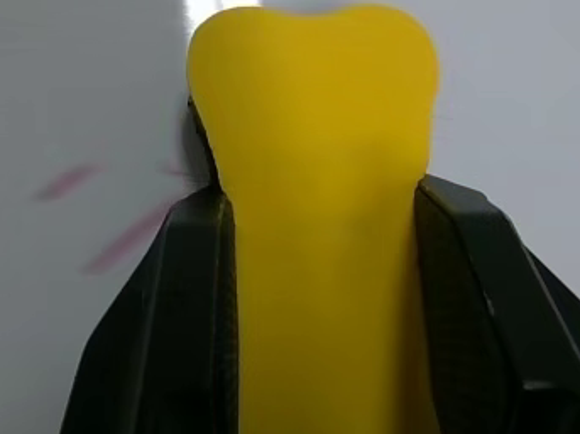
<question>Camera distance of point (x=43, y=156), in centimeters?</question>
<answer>Around 10.5 cm.</answer>
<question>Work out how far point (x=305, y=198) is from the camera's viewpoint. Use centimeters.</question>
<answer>Around 9.3 cm.</answer>
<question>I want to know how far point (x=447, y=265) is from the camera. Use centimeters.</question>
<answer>Around 8.3 cm.</answer>
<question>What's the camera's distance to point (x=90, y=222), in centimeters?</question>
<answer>Around 10.6 cm.</answer>
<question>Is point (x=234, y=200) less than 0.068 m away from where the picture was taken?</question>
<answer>No.</answer>
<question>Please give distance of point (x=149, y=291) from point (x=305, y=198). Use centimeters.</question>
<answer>Around 3.0 cm.</answer>
